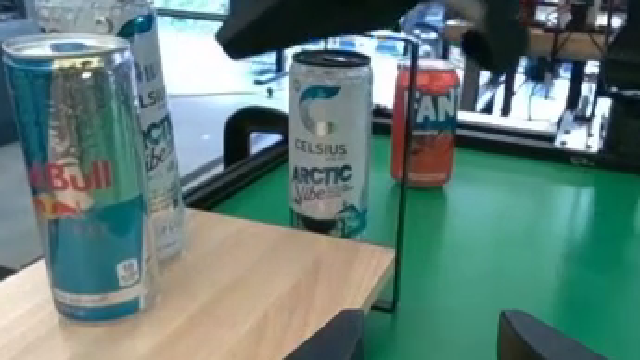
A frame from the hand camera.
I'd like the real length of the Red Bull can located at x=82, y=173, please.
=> 0.142 m
